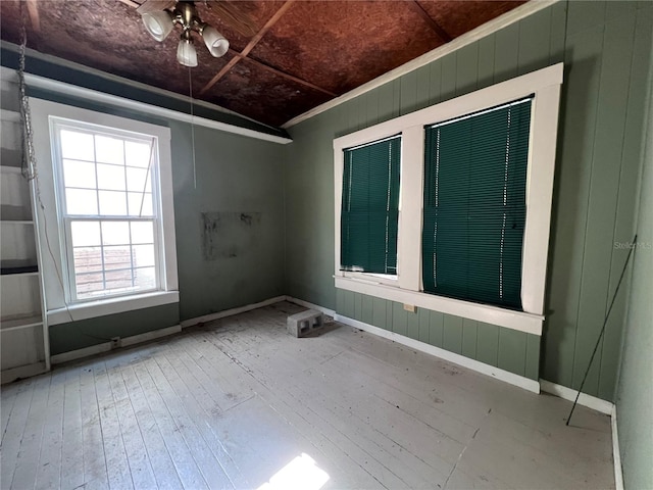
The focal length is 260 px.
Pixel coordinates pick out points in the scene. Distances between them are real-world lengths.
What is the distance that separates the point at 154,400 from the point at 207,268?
1871 millimetres

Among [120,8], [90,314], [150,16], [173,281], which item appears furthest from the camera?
[173,281]

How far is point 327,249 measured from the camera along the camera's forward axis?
12.4 ft

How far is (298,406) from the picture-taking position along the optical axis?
1.94 m

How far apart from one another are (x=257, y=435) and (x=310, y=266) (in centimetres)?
257

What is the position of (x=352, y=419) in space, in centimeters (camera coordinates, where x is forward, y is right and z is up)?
(181, 18, -122)

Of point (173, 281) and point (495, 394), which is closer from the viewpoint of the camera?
point (495, 394)

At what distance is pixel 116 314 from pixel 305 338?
6.92 feet

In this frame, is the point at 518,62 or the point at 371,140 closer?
the point at 518,62

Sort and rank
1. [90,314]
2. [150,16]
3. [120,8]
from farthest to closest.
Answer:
[90,314], [120,8], [150,16]

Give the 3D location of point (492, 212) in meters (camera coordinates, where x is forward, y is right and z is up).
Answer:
(2.23, 1.43, 0.28)

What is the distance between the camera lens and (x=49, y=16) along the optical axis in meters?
2.08

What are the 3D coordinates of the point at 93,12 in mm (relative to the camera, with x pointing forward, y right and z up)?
(2033, -1835, 1827)

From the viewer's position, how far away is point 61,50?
248 cm

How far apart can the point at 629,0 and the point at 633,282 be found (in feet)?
5.88

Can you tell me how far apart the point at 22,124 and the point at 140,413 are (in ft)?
8.77

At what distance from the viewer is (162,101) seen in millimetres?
3080

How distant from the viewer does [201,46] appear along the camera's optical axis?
2.43 metres

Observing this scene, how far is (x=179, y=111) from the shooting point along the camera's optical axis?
3127 mm

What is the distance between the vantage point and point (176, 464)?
4.83 ft

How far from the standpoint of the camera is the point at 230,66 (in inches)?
108

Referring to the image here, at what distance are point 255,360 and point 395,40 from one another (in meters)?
3.28

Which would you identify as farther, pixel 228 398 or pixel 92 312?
pixel 92 312
